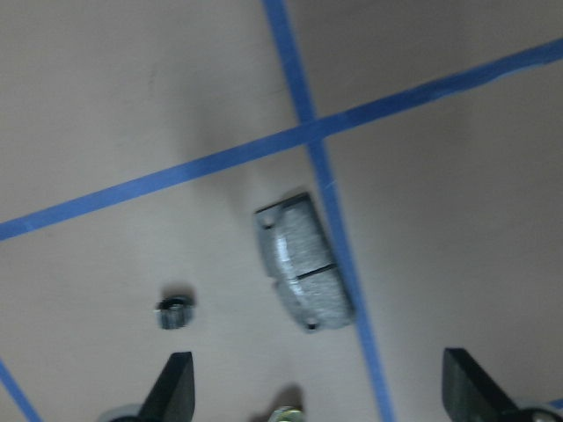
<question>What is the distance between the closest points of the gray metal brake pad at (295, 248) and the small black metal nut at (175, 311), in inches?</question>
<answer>2.0</answer>
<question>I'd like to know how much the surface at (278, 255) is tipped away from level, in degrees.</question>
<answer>15</answer>
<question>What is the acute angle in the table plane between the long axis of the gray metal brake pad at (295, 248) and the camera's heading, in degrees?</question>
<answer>21</answer>
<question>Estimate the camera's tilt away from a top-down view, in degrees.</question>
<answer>20</answer>
